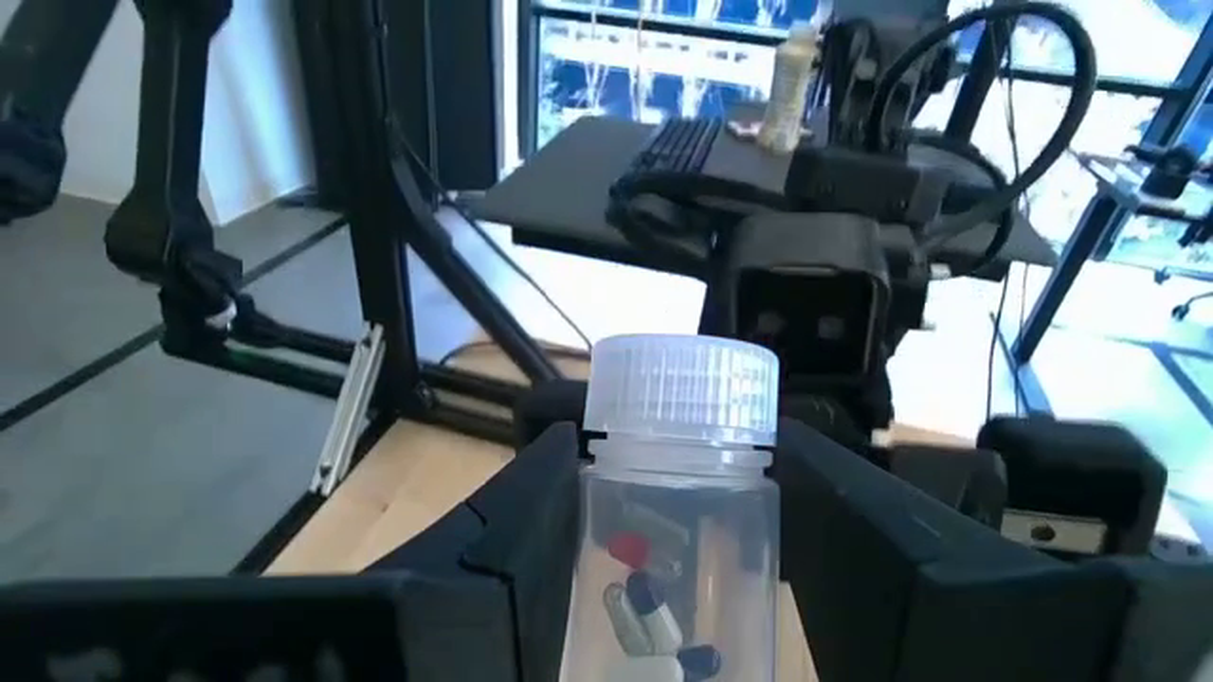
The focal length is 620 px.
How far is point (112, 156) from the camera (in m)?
2.677
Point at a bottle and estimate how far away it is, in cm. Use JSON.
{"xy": [671, 612], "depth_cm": 9.1}
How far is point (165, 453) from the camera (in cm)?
162.7
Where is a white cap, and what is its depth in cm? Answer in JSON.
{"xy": [679, 387], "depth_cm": 9.3}
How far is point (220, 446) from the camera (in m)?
1.663
